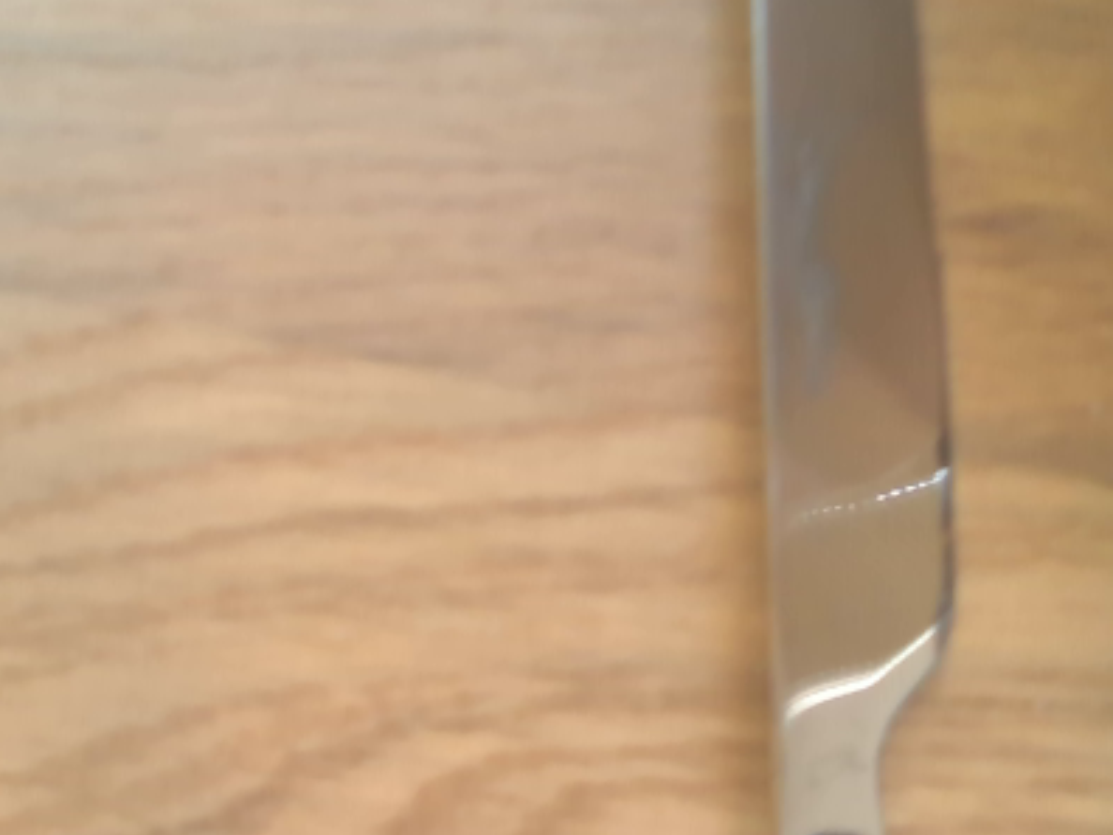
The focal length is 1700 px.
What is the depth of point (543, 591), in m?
0.151
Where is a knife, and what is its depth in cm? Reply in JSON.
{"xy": [847, 262], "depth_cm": 15.5}
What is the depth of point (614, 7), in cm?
15.6
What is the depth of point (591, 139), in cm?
15.5
